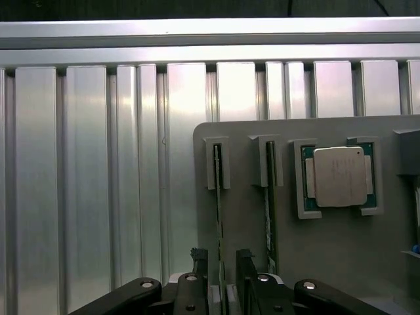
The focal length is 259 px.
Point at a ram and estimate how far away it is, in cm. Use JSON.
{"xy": [218, 210], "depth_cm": 17.5}
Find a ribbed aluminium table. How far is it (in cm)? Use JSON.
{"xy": [98, 184], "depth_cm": 19.9}
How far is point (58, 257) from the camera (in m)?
0.20
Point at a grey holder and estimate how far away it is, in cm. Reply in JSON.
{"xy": [328, 256], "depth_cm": 19.6}
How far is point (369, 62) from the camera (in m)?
0.21
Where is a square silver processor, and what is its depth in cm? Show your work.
Position in the image: (339, 176)
Edges: (338, 147), (341, 206)
Apparent size = √((341 − 338)² + (206 − 147)²) = 59 px
Physical size ≈ 4.3 cm
Distance from the camera = focal length × physical size / apparent size = 259 × 4.3 / 59 = 18.9 cm
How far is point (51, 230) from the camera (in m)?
0.20
